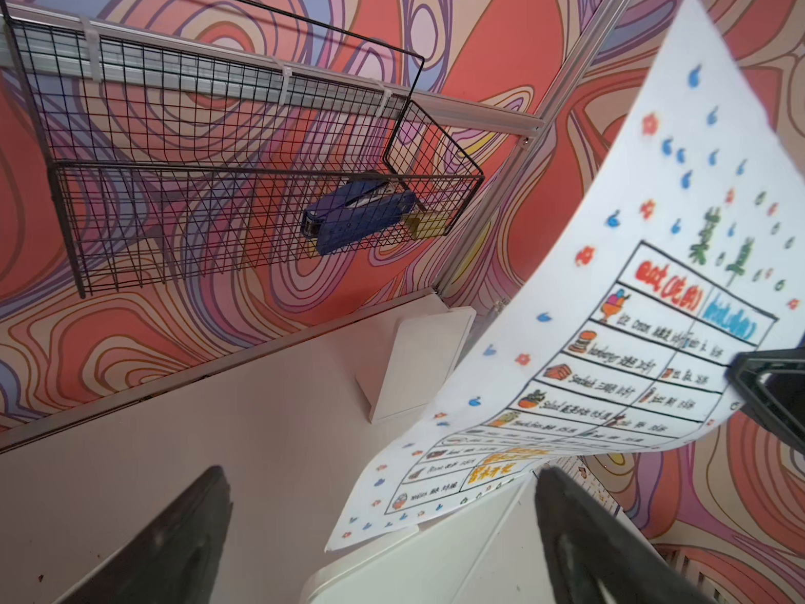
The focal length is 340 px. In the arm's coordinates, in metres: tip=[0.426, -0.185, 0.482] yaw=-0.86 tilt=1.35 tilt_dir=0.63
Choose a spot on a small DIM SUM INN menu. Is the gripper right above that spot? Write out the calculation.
Small DIM SUM INN menu: at (693, 267)
Going straight down, the gripper lands: below the picture
Gap right in the picture: about 0.108 m
Gap up in the picture: about 0.068 m
Picture right, in the arm's axes = (cos(yaw), sin(yaw)) = (cos(-0.86), sin(-0.86)) = (0.652, -0.758)
Picture up, in the arm's axes = (-sin(yaw), cos(yaw)) = (0.758, 0.652)
Move = gap right * picture right + gap up * picture up = 0.108 * (0.652, -0.758) + 0.068 * (0.758, 0.652) = (0.122, -0.038) m
Target = tip + move = (0.426, -0.185) + (0.122, -0.038) = (0.548, -0.223) m
Length of the move = sqrt(0.122^2 + (-0.038)^2) = 0.128 m
Lined up (within 0.02 m)? 0.128 >= 0.02, so no
